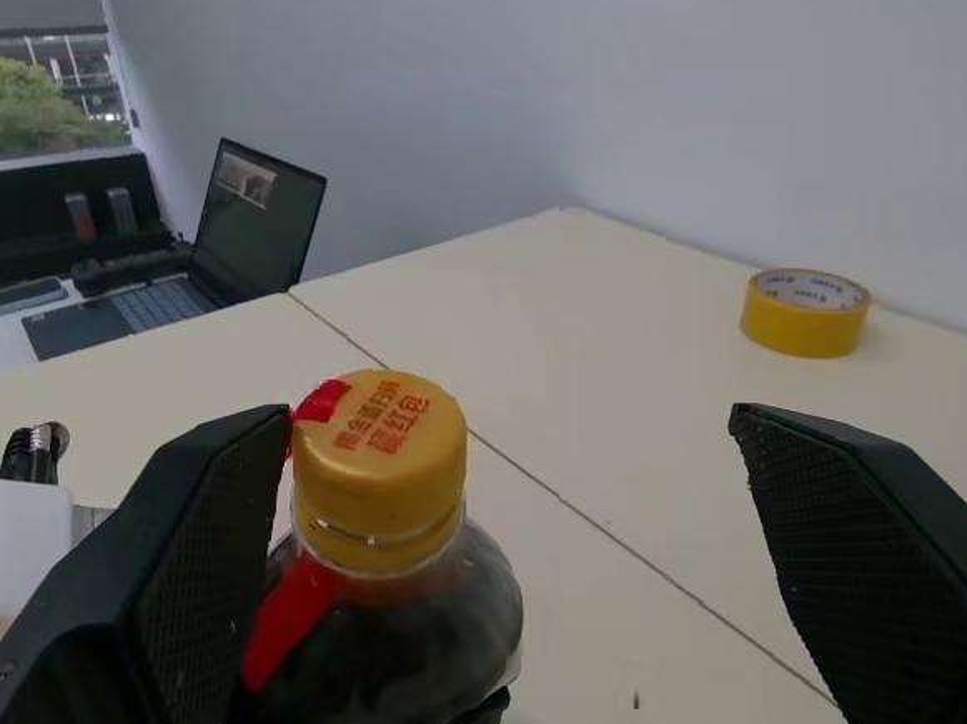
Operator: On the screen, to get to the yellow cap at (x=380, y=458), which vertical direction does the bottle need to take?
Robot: up
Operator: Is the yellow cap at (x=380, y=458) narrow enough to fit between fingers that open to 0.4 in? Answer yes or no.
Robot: no
